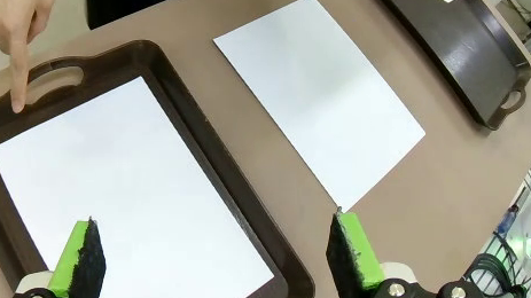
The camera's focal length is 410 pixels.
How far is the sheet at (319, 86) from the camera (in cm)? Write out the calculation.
True size ≈ 29.4 cm
Edge pixels: (266, 15), (384, 173)
Apparent size = √((384 − 266)² + (173 − 15)²) = 197 px
Distance from the camera = focal length × true size / apparent size = 410 × 29.4 / 197 = 61.2 cm
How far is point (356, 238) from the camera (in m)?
0.12
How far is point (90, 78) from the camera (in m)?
0.51
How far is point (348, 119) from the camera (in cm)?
57.2
